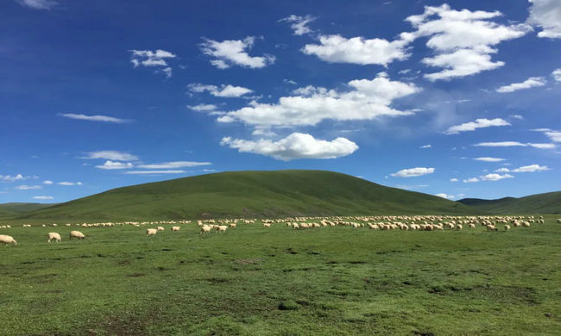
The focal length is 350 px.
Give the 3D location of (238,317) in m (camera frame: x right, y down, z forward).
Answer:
(-2.00, 7.14, 16.83)

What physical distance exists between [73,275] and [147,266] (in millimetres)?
5589

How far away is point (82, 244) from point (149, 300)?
31.0 meters

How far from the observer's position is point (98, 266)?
30438mm

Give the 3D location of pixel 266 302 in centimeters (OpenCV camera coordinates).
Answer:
(-78, 738, 1930)

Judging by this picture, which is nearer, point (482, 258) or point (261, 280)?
point (261, 280)

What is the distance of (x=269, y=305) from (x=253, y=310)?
1130 millimetres

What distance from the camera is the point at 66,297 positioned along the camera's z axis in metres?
20.1

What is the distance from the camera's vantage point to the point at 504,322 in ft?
50.3

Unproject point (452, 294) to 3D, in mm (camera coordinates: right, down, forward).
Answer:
(10005, 7347, 20516)

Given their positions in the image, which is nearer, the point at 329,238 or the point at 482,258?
the point at 482,258

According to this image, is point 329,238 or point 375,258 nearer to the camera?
point 375,258

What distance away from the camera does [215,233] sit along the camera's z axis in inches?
2464

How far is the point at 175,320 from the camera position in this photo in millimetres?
16375

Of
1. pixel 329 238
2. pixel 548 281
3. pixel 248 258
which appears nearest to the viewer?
pixel 548 281

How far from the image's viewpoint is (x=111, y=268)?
97.6 ft

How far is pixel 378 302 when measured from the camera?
18.8 metres

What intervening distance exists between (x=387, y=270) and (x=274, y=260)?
10.5 metres

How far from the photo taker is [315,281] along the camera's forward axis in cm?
2411

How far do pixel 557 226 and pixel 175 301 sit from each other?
80.0 meters

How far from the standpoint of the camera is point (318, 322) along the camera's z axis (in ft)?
52.3

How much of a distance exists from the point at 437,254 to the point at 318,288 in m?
18.8

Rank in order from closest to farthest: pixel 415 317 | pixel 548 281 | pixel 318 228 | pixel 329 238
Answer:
pixel 415 317 < pixel 548 281 < pixel 329 238 < pixel 318 228
